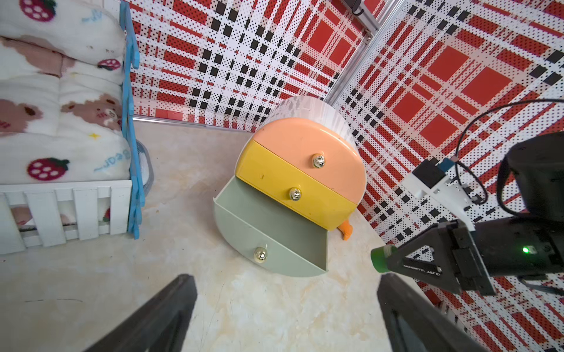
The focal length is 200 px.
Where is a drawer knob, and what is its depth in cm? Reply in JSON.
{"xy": [261, 253], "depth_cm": 32.2}
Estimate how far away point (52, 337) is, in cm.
20.8
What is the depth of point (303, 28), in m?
0.567
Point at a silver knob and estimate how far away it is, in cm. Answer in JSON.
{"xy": [294, 192], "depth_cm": 34.8}
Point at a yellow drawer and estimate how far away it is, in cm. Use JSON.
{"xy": [263, 170], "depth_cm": 34.9}
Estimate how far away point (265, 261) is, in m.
0.329
